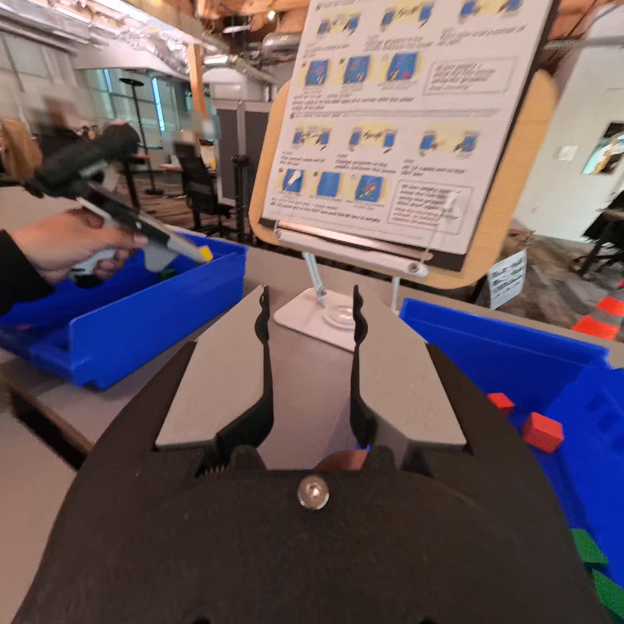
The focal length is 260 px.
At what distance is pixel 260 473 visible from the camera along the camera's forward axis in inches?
2.09

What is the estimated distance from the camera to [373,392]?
7.5 cm

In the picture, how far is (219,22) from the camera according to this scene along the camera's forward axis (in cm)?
487.4

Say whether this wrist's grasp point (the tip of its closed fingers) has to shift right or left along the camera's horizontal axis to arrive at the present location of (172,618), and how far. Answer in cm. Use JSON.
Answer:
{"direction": "left", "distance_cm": 1.9}

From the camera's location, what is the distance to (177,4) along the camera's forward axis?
4.32m

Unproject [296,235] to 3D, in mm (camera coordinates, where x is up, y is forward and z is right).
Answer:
(106, 361, -21)

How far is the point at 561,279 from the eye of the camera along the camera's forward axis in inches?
124.46

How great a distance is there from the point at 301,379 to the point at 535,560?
0.997ft

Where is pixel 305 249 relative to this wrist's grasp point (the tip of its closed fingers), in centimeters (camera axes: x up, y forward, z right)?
(7.4, 21.8, -1.0)

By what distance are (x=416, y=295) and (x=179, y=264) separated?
514 mm

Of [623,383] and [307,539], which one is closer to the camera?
[307,539]

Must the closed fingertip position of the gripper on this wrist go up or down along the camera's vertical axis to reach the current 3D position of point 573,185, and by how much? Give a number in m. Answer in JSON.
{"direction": "up", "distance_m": 2.375}

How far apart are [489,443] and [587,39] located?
716.0 cm

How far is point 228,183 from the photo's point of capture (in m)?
0.90

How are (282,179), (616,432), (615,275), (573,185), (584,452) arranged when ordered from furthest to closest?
(573,185), (615,275), (282,179), (584,452), (616,432)

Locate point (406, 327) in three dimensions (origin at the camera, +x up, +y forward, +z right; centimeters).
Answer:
(-0.6, 10.1, 3.6)

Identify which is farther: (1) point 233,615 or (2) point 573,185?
(2) point 573,185

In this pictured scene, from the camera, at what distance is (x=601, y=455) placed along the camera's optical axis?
9.25 inches

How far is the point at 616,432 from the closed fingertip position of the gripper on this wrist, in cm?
30.4

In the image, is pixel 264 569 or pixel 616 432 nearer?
pixel 264 569

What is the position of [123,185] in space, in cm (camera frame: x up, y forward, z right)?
(228.8, 472.0, -339.5)

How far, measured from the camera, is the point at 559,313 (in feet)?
7.65

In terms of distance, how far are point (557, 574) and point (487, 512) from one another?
1.1 centimetres

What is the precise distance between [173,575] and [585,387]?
1.296 ft

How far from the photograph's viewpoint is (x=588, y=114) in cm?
452.1

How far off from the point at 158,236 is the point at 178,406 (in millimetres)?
331

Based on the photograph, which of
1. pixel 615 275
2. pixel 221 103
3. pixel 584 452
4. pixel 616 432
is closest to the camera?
pixel 616 432
